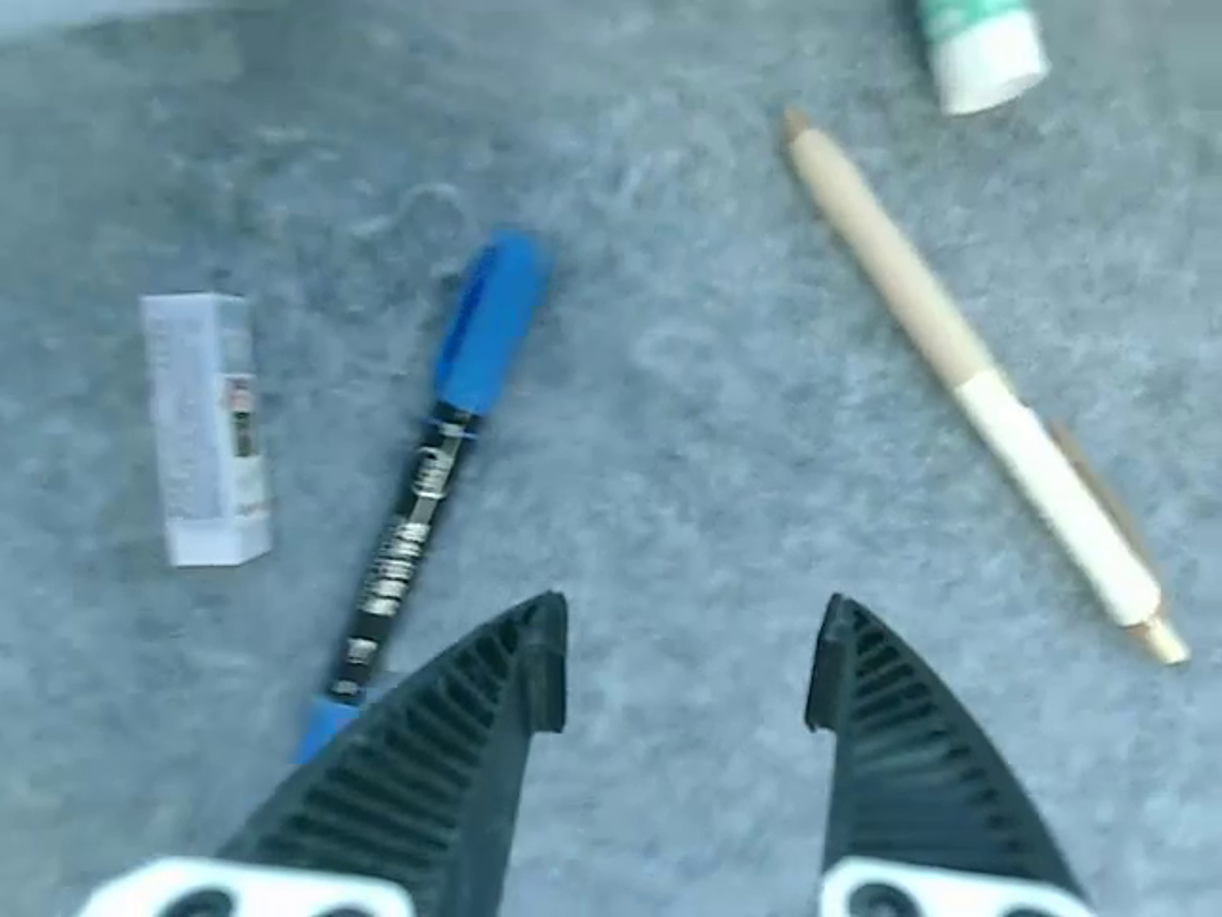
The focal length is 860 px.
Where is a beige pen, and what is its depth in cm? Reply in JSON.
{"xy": [974, 411], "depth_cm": 18.7}
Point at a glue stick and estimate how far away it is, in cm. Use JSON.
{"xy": [978, 41], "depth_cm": 17.4}
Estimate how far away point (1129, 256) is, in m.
0.19
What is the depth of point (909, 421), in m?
0.20
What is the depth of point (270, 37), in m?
0.20
